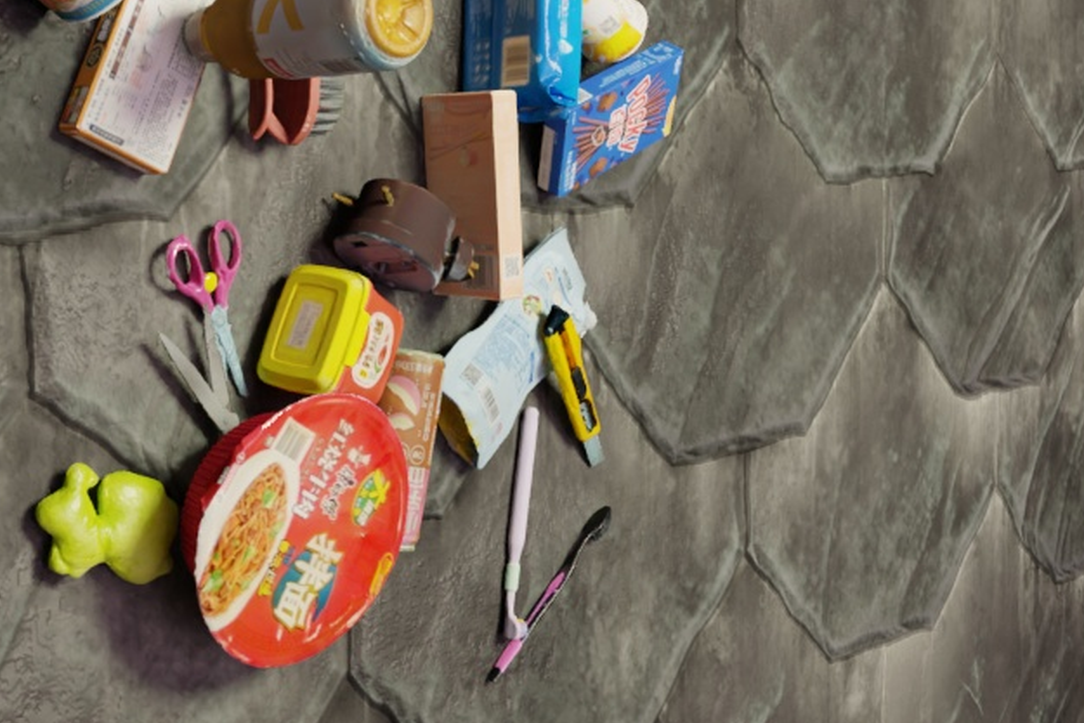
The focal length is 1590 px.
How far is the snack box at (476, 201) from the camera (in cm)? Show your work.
Opposite edges: (470, 92), (478, 299)
Actual size across the line of sight: about 15.8 cm
Size in the image = sqrt((478 - 470)^2 + (299 - 92)^2) = 207 px
Depth = focal length * actual size / size in the image = 1590 * 15.8 / 207 = 121.4 cm
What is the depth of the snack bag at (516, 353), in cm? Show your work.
Opposite edges: (579, 266), (444, 437)
Actual size across the line of sight: about 17.6 cm
Size in the image = sqrt((579 - 444)^2 + (437 - 266)^2) = 218 px
Depth = focal length * actual size / size in the image = 1590 * 17.6 / 218 = 128.4 cm
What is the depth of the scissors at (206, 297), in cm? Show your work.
Opposite edges: (227, 221), (236, 396)
Actual size across the line of sight: about 12.2 cm
Size in the image = sqrt((236 - 227)^2 + (396 - 221)^2) = 175 px
Depth = focal length * actual size / size in the image = 1590 * 12.2 / 175 = 110.8 cm
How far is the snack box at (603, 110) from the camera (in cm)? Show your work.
Opposite edges: (538, 187), (682, 49)
Actual size across the line of sight: about 16.7 cm
Size in the image = sqrt((682 - 538)^2 + (187 - 49)^2) = 199 px
Depth = focal length * actual size / size in the image = 1590 * 16.7 / 199 = 133.4 cm
